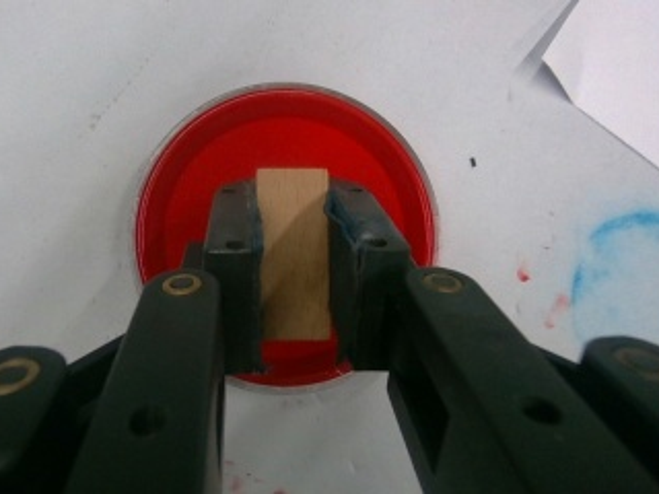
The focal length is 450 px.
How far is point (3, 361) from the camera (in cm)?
6.3
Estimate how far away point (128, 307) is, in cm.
12.7
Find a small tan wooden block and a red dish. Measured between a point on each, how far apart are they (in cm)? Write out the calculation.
Small tan wooden block: at (291, 188), depth ≈ 9.8 cm
Red dish: at (276, 126), depth ≈ 11.7 cm
Gap across the image ≈ 1.9 cm
Depth gap = 11.7 - 9.8 = 1.9 cm
Straight-line distance = √(gap across the image² + depth gap²) = √(1.9² + 1.9²) = 2.7 cm
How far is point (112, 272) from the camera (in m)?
0.127
